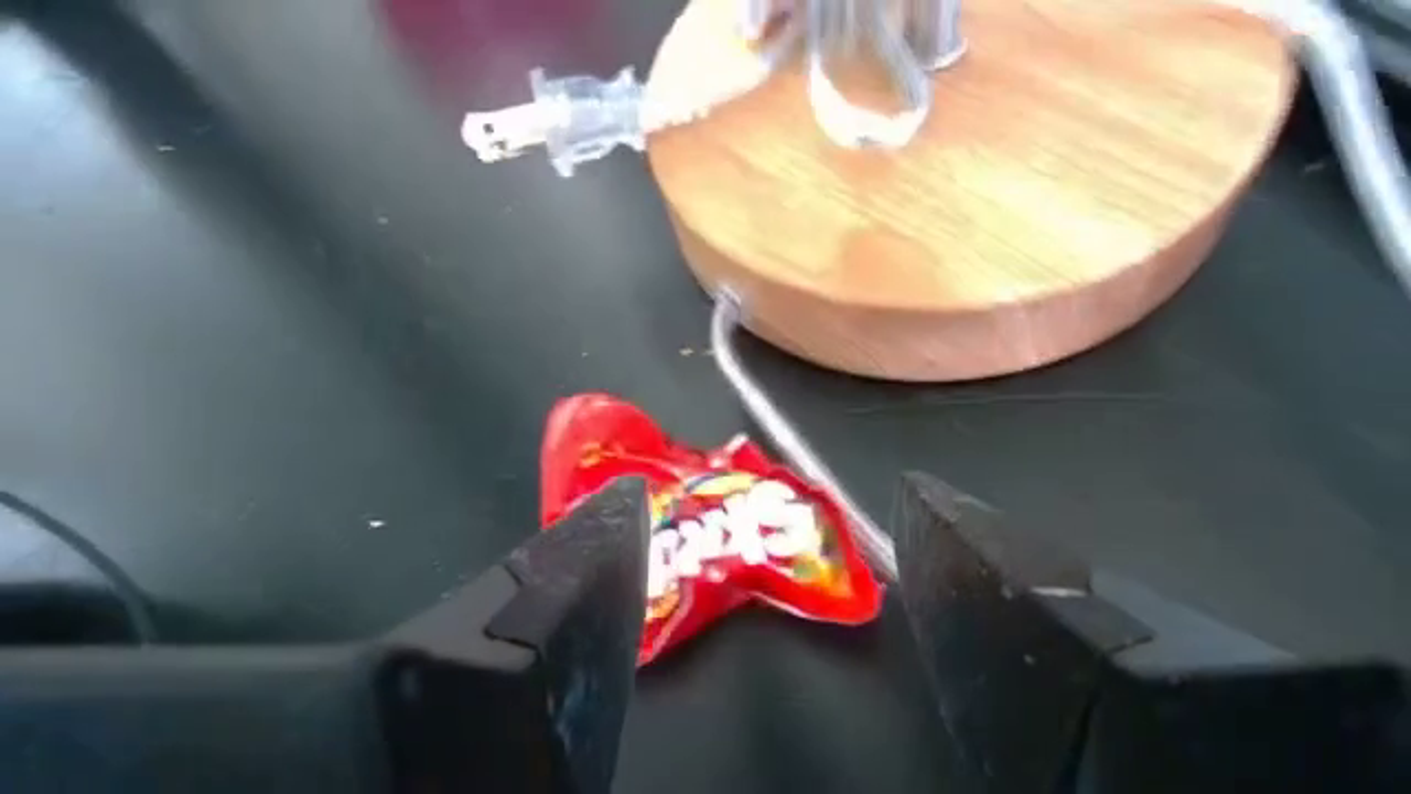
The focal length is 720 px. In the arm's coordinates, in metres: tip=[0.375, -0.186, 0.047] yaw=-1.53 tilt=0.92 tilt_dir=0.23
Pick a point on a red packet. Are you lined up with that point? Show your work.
Red packet: pixel (706, 541)
Going straight down, the gripper lands at: (794, 565)
Offset right in the picture ~ -0.016 m
Offset up in the picture ~ 0.006 m
Picture right, in the arm's axes = (cos(yaw), sin(yaw)) = (cos(-1.53), sin(-1.53)) = (0.041, -0.999)
Picture up, in the arm's axes = (-sin(yaw), cos(yaw)) = (0.999, 0.041)
Move = offset right * picture right + offset up * picture up = -0.016 * (0.041, -0.999) + 0.006 * (0.999, 0.041) = (0.005, 0.016) m
Goal = tip + move = (0.375, -0.186) + (0.005, 0.016) = (0.380, -0.170) m
Length of the move = sqrt(0.005**2 + 0.016**2) = 0.017 m
Lined up (within 0.02 m)? 0.017 < 0.02, so yes
